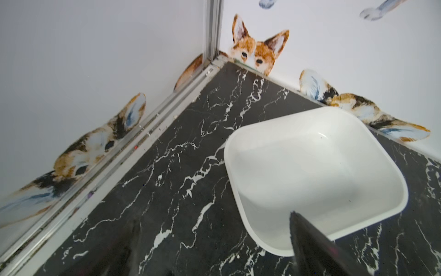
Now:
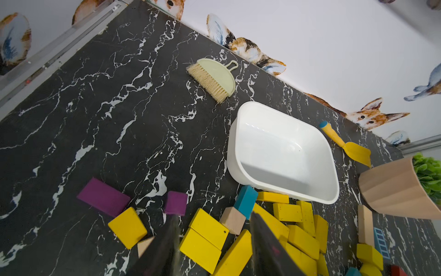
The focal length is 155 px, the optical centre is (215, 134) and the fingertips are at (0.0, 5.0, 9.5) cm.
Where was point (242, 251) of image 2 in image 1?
out of view
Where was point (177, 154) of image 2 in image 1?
[257, 263]
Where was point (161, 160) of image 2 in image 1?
[237, 268]
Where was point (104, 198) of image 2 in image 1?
out of view
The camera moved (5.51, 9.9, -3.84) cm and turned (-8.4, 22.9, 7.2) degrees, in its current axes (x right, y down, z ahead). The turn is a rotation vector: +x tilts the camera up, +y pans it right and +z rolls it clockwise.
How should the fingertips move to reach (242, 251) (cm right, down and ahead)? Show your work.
Match in image 1: out of view, so can't triangulate
Estimated depth ≈ 24.2 cm
Right of the camera ≈ 4.2 cm
Down from the camera ≈ 17.1 cm
From the fingertips = (right, down, depth) - fingertips = (4.2, 17.1, 24.2) - (0.0, 5.0, 9.5) = (4.2, 12.1, 14.7) cm
Between the fingers? no
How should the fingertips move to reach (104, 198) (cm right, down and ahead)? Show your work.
Match in image 1: out of view, so can't triangulate
Estimated depth ≈ 21.3 cm
Right of the camera ≈ -15.3 cm
Down from the camera ≈ 8.2 cm
From the fingertips = (right, down, depth) - fingertips = (-15.3, 8.2, 21.3) - (0.0, 5.0, 9.5) = (-15.3, 3.2, 11.8) cm
Between the fingers? no
